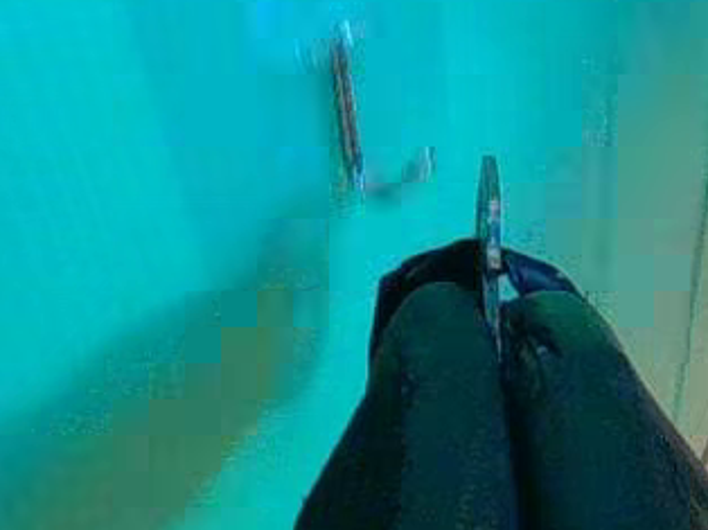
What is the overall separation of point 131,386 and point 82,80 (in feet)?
0.121

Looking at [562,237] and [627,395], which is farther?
[562,237]

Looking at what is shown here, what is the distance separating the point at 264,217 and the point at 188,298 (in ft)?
0.046

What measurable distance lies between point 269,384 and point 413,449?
2.45 inches

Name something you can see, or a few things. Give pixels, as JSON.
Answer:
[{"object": "key ring", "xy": [490, 217]}]

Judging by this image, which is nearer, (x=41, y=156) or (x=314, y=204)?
(x=41, y=156)

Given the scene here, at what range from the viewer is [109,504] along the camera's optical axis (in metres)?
0.113

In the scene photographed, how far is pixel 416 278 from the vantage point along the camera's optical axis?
102mm

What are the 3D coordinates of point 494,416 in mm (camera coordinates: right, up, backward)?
(11, -12, -72)

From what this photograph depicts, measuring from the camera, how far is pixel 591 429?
0.068 metres

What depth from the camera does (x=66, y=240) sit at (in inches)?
3.81

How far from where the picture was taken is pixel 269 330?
0.124 meters

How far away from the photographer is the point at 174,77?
100 millimetres

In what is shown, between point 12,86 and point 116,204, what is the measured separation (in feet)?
0.056

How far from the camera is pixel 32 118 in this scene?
0.295ft

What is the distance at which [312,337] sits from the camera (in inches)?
5.16

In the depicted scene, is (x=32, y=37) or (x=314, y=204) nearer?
(x=32, y=37)

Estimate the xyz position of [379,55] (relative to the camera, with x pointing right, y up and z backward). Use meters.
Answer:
(0.004, 0.028, -0.121)
